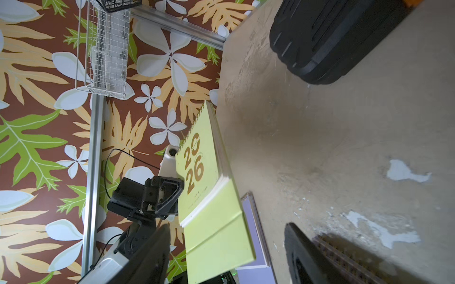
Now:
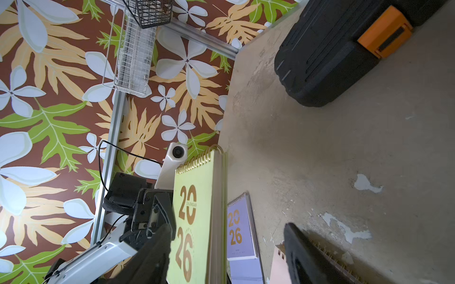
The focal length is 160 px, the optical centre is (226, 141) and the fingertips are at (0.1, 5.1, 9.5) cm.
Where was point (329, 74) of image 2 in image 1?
[347, 33]
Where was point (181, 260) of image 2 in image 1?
out of view
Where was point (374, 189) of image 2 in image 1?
[418, 177]
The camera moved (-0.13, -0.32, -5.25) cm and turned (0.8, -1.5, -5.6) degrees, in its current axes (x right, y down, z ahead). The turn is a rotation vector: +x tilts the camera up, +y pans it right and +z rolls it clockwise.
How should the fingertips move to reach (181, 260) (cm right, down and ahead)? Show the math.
In image 1: out of view, so can't triangulate
Depth ≈ 15.8 cm
Right of the camera ≈ -4.5 cm
Down from the camera ≈ 11.0 cm
Offset = (right, down, depth) − fingertips = (-4.5, 11.0, 15.8) − (0.1, 5.1, 9.5) = (-4.6, 5.9, 6.3) cm
If I closed now, would that point be between the fingertips? no
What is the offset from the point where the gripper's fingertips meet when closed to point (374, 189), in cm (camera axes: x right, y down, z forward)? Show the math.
In image 1: (418, 177)
Lens distortion: small
Corrected for the turn = (418, 177) rotated by (-0.8, 1.5, 5.6) degrees = (425, 200)
Parallax in x = 425 − 374 = 51 px
Pixels from centre = 425 − 226 = 199 px
Depth = (focal length × move right − pixels from centre × move ahead) / parallax = (160 × (-0.13) − 199 × (-5.25)) / 51 = (-20.8 − (-1044.75)) / 51 = 1023.95 / 51 = 20.1 cm
Right of the camera ≈ 18.7 cm
Down from the camera ≈ 5.6 cm
Offset = (right, down, depth) − fingertips = (18.7, 5.6, 20.1) − (0.1, 5.1, 9.5) = (18.6, 0.5, 10.6) cm
If I closed now, would that point be between the fingertips? no
